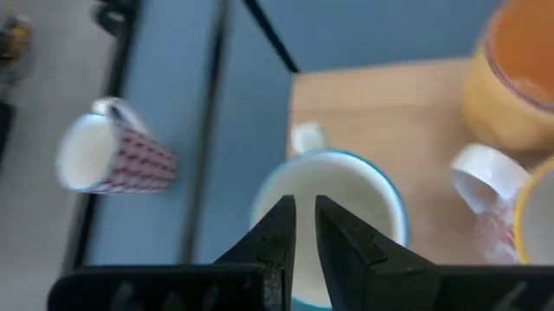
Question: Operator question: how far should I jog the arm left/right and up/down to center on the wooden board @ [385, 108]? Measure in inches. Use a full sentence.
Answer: To point right at the wooden board @ [385, 108], I need to shift 3.4in right and 0.5in up.

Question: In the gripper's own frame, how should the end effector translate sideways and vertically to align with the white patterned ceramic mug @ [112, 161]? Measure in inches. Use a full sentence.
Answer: In the gripper's own frame, pointing the fingers straight at the white patterned ceramic mug @ [112, 161] calls for a shift of 6.9in left and 1.6in down.

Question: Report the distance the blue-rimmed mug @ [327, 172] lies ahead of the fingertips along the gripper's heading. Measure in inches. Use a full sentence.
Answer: Along the gripper's pointing direction, the blue-rimmed mug @ [327, 172] lies ahead of the fingertips by 1.5in.

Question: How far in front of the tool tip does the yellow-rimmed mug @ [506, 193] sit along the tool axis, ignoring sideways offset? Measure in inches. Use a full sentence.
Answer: The approach depth from the fingertips to the yellow-rimmed mug @ [506, 193] is about 0.8in.

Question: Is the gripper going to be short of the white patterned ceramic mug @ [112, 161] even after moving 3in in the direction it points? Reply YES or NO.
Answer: YES

